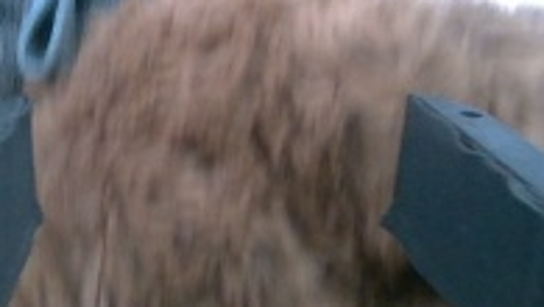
depth reading for pixel (x=503, y=305) (m) = 0.077
pixel (x=492, y=213) depth estimate (m) = 0.079
camera depth of pixel (x=528, y=258) (m) = 0.072
distance camera to pixel (x=539, y=241) (m) = 0.071
distance camera to pixel (x=497, y=146) (m) = 0.082
estimated depth of pixel (x=531, y=219) (m) = 0.072
pixel (x=444, y=216) observed depth (m) = 0.089
point-to-point distance pixel (x=444, y=216)–pixel (x=492, y=213) (m) = 0.010
